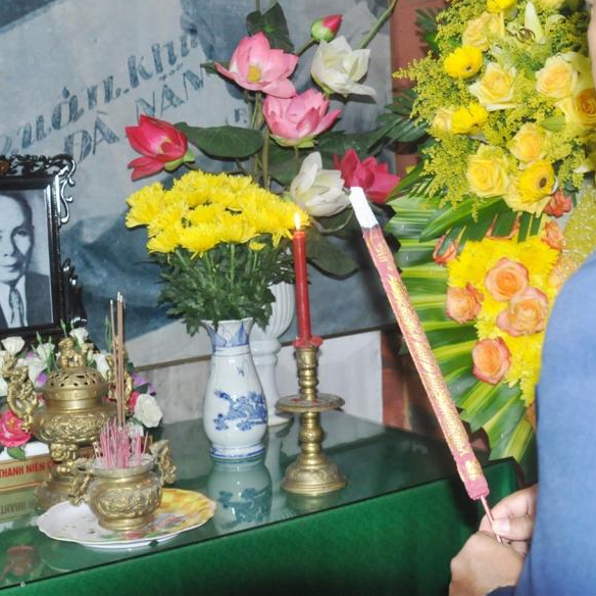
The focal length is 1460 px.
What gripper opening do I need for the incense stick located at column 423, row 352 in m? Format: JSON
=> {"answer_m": 0.02}
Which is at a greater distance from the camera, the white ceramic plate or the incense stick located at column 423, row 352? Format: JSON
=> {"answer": "white ceramic plate"}
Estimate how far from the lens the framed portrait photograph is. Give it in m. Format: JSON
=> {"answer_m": 2.55}
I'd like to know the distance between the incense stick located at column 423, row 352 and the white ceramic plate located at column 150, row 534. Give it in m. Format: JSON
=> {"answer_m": 0.68}
